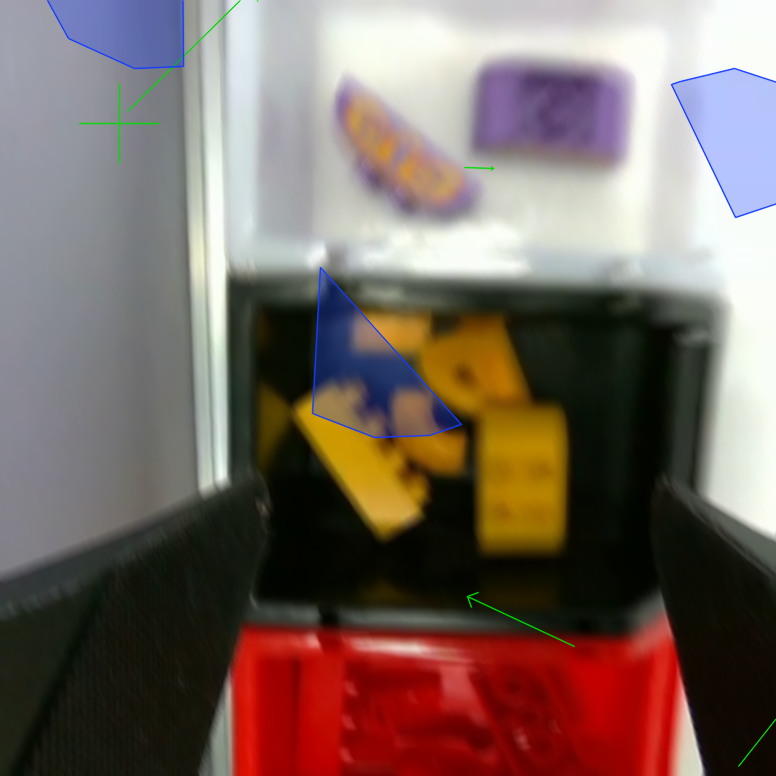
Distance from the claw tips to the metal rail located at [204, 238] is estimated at 201 mm.
